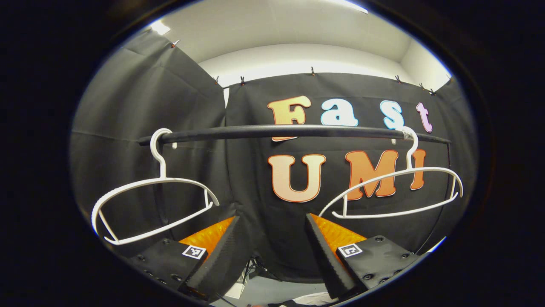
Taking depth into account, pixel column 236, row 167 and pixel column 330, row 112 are 71 cm apart.
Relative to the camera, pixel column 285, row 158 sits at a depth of 78 cm.
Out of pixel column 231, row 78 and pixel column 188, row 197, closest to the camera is pixel column 188, row 197.
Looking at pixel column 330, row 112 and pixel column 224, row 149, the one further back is pixel column 224, row 149.
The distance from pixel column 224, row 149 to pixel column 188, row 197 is 44 cm.
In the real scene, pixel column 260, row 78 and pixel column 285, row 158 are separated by 74 cm, point to point.
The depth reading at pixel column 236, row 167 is 86 cm.
